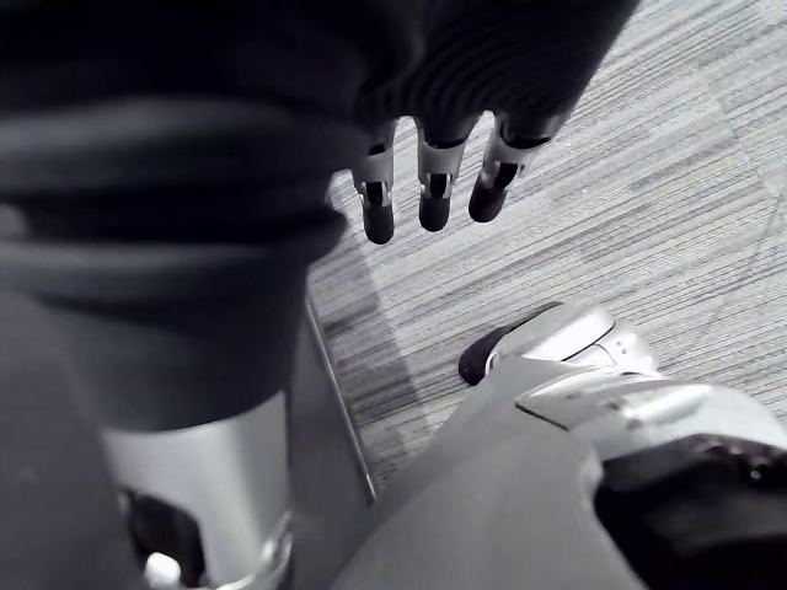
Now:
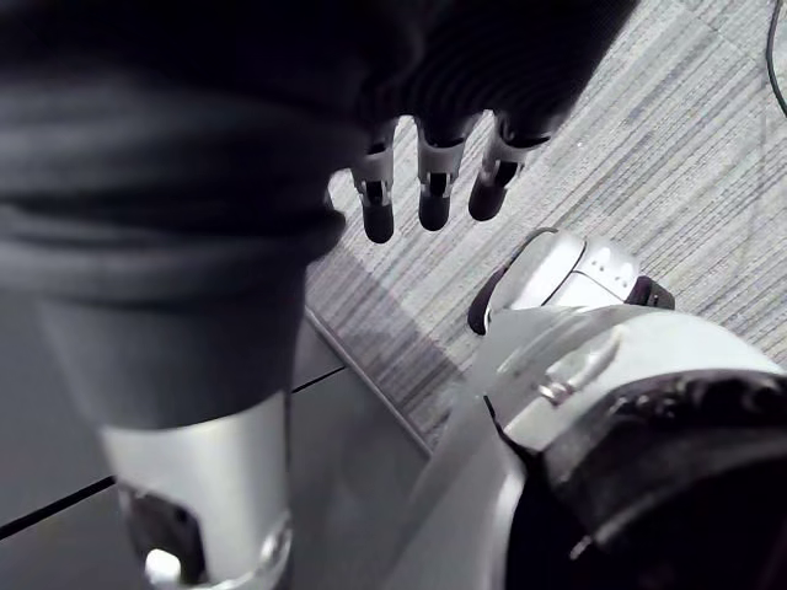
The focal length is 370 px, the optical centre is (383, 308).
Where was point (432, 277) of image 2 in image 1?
[410, 260]
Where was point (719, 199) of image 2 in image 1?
[682, 286]
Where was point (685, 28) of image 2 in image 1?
[713, 126]
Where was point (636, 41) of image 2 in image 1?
[667, 120]
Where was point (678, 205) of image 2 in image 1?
[645, 277]
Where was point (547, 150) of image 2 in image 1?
[554, 185]
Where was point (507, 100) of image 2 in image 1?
on the gripper
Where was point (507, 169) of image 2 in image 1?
on the gripper
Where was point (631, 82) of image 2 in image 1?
[649, 154]
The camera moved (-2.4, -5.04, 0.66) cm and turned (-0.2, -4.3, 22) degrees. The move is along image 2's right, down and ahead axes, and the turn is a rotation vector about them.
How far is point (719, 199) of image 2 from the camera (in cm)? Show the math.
Match in image 1: (682, 286)
Lens distortion: small
Corrected for the turn = (682, 286) rotated by (0.2, 4.3, -22) degrees = (697, 160)
Shift in y = 160 − 199 = -39 px
Pixels from centre = 160 − 308 = -148 px
Depth = (focal length × move down − pixels from centre × move ahead) ÷ shift = (370 × (-5.04) − (-148) × 0.66) ÷ (-39) = (-1864.8 − (-97.68)) ÷ (-39) = -1767.12 ÷ (-39) = 45.3 cm
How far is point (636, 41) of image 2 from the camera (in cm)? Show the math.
Match in image 1: (667, 120)
Lens distortion: small
Corrected for the turn = (667, 120) rotated by (0.2, 4.3, -22) degrees = (614, 5)
Shift in y = 5 − 41 = -36 px
Pixels from centre = 5 − 308 = -303 px
Depth = (focal length × move down − pixels from centre × move ahead) ÷ shift = (370 × (-5.04) − (-303) × 0.66) ÷ (-36) = (-1864.8 − (-199.98)) ÷ (-36) = -1664.82 ÷ (-36) = 46.2 cm
